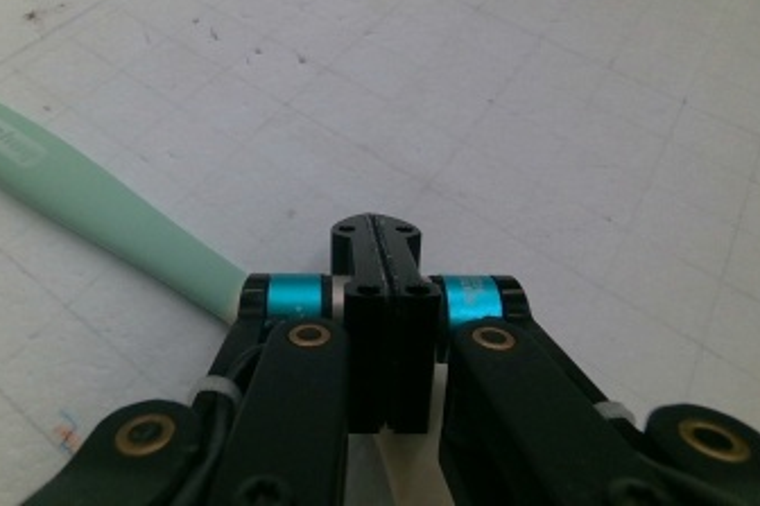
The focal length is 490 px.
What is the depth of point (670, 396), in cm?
10.5
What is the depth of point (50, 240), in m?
0.116
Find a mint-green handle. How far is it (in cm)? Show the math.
Location: (12, 150)
Edge pixels: (64, 225), (102, 169)
Size in pixels = √((102 − 64)² + (225 − 169)²) = 68 px
Physical size ≈ 1.7 cm
Distance = focal length × physical size / size in pixels = 490 × 1.7 / 68 = 12.2 cm
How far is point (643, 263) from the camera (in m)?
0.123
